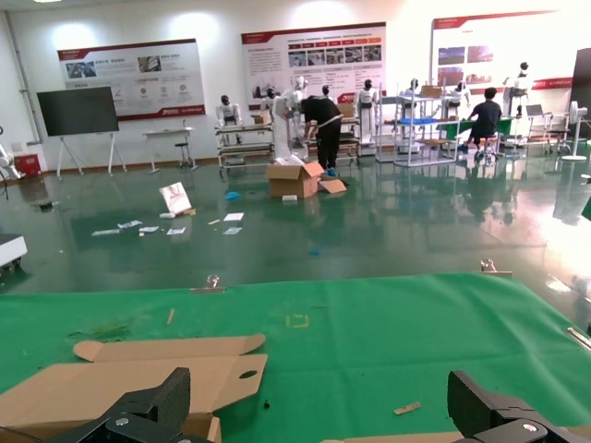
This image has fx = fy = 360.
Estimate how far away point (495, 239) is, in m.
2.941
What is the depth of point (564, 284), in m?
2.165
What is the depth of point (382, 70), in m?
6.033
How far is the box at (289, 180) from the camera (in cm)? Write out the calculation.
Actual size ≈ 64.6 cm
Edges: (269, 180), (318, 180)
Size in pixels = 318 - 269 = 49 px
Depth = focal length × actual size / size in pixels = 360 × 64.6 / 49 = 474.6 cm
